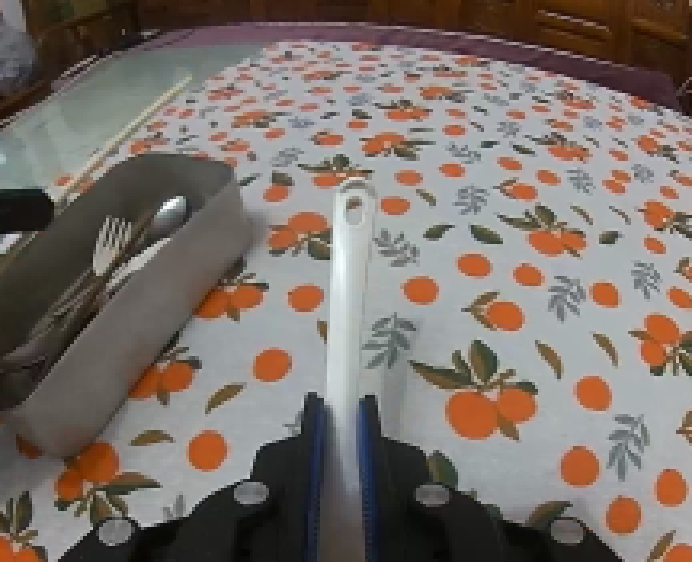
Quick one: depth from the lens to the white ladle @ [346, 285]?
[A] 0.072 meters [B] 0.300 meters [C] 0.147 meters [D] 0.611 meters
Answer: [C] 0.147 meters
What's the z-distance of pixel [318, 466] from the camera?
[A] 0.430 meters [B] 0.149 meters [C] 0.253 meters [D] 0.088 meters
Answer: [D] 0.088 meters
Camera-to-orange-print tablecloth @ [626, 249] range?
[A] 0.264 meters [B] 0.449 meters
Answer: [A] 0.264 meters
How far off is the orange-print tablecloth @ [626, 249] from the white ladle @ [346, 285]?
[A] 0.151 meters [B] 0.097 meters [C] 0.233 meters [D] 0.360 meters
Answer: [C] 0.233 meters
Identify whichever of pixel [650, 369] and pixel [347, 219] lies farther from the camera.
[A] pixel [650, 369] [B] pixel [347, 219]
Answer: [A] pixel [650, 369]
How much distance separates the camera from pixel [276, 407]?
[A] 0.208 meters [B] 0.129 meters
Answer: [A] 0.208 meters
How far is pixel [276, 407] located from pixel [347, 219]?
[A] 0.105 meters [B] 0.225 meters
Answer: [A] 0.105 meters
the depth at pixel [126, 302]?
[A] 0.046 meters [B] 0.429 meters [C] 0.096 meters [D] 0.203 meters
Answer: [D] 0.203 meters
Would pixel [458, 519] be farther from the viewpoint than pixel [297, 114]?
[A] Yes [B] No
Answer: [B] No
